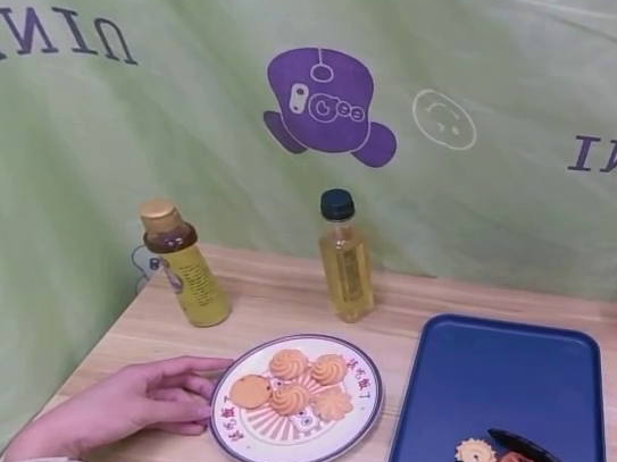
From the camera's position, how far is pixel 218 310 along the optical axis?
2.271 feet

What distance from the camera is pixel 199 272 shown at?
2.133 feet

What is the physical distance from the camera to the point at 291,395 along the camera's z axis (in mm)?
595

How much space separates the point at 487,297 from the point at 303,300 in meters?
0.245

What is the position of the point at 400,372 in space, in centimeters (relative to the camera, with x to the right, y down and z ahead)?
(9.9, 17.7, 58.9)

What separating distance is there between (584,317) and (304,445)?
1.280ft

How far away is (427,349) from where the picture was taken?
0.611 meters

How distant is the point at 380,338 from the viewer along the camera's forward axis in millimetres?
636

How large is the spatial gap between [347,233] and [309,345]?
15.8 centimetres

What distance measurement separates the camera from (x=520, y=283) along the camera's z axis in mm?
692

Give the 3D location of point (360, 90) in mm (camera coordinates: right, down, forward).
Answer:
(52, -151, 540)

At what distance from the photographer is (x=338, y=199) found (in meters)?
0.561

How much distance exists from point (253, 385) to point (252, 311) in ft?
0.407

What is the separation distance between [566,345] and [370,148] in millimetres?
347

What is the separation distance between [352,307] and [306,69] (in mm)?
297

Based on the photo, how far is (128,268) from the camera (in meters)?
0.826

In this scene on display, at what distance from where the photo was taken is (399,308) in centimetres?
68.3

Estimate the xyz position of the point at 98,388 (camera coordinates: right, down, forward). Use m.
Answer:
(-0.186, 0.163, 0.553)
